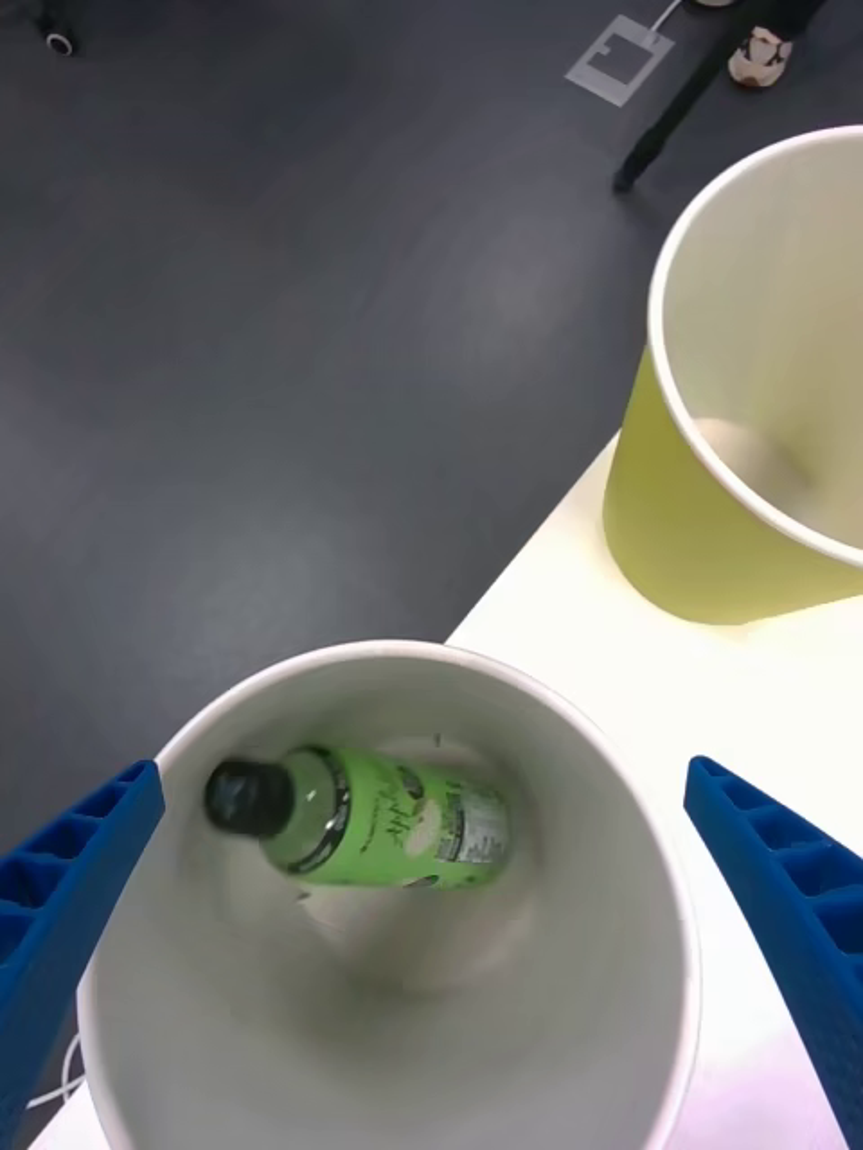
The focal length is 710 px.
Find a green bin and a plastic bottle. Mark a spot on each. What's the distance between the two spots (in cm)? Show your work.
Green bin: pixel (702, 539), depth: about 34.0 cm
Plastic bottle: pixel (385, 836), depth: about 31.4 cm
Offset across the image: about 20.2 cm
Depth offset = 34.0 - 31.4 = 2.6 cm
Straight-line distance = sqrt(offset across the image^2 + depth offset^2) = sqrt(20.2^2 + 2.6^2) = 20.4 cm
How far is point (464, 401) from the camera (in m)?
1.365
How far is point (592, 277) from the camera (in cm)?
142.5
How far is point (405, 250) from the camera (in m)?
1.452
